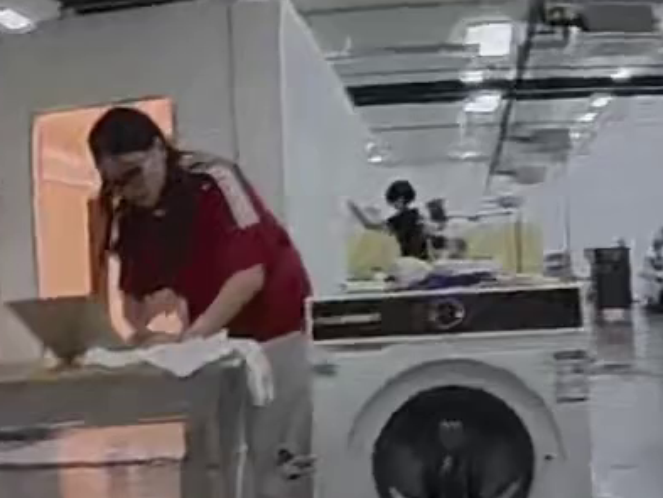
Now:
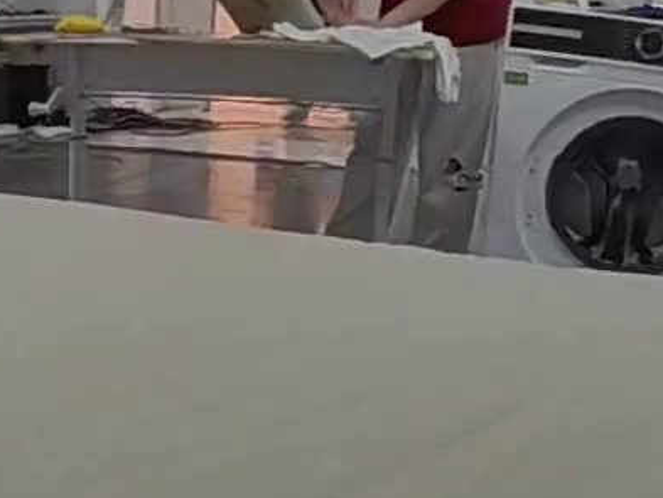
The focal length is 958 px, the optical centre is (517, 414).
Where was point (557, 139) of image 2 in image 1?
[374, 421]
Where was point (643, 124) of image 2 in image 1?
[454, 390]
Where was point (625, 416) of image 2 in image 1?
out of view
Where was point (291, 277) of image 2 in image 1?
out of view
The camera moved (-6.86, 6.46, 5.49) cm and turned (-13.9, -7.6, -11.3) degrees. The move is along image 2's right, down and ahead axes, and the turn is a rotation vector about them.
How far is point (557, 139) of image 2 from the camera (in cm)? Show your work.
Same point in image 1: (374, 421)
Lens distortion: too large to triangulate
Depth by eye ≈ 191.8 cm
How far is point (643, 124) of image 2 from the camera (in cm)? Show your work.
Same point in image 1: (454, 390)
Lens distortion: too large to triangulate
Depth by eye ≈ 192.7 cm
